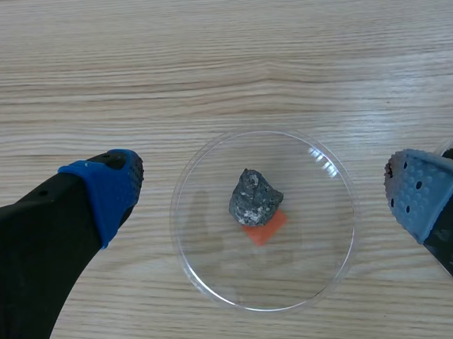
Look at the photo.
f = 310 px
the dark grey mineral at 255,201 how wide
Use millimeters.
23 millimeters.

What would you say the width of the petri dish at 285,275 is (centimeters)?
9.7 centimeters.

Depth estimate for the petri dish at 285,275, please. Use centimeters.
15.6 centimeters.

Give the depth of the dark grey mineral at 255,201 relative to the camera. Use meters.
0.156 meters.

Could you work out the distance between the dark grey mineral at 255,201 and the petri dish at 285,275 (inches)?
1.6 inches.

